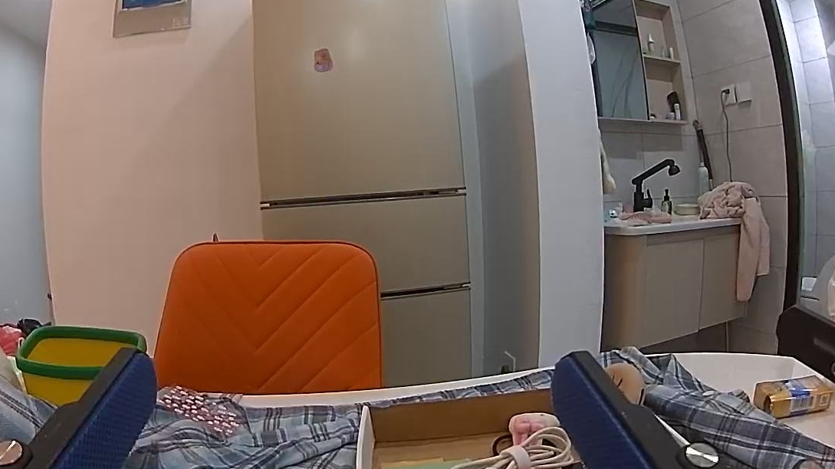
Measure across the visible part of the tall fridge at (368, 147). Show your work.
Real size ≈ 51.1 cm
Edge pixels: (258, 154), (460, 143)
Size in the image = √((460 - 258)² + (154 - 143)²) = 202 px
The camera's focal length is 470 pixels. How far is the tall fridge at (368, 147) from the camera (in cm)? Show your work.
Depth = focal length · real size / size in the image = 470 · 51.1 / 202 = 118.9 cm
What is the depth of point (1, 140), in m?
2.65
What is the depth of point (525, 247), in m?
1.39
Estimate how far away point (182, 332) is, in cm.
67.2
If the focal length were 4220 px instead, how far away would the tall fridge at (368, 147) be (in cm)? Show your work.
Depth = focal length · real size / size in the image = 4220 · 51.1 / 202 = 1067.5 cm
